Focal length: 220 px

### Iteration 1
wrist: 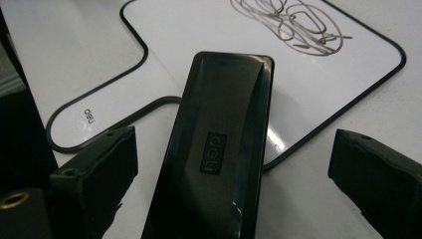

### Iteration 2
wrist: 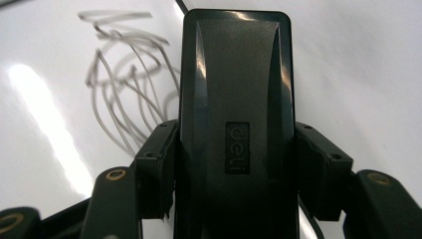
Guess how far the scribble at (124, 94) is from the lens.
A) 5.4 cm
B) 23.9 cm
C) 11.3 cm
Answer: C
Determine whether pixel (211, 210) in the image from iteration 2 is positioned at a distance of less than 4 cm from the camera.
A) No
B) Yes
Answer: A
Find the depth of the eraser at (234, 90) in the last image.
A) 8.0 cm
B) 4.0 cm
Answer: A
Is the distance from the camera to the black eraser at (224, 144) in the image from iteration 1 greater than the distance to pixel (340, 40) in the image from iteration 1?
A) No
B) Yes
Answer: A
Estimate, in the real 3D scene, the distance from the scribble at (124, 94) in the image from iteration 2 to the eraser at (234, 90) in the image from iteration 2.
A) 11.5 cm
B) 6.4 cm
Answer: B
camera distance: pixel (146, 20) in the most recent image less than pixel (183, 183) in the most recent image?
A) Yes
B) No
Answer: B
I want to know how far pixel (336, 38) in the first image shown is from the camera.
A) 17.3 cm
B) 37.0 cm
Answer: A
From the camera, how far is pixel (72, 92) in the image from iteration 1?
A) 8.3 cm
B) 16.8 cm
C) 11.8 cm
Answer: B
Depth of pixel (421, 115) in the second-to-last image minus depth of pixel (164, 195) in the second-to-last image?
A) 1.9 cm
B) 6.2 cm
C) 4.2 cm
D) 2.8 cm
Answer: C
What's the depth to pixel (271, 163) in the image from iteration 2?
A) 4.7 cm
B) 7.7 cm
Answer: B
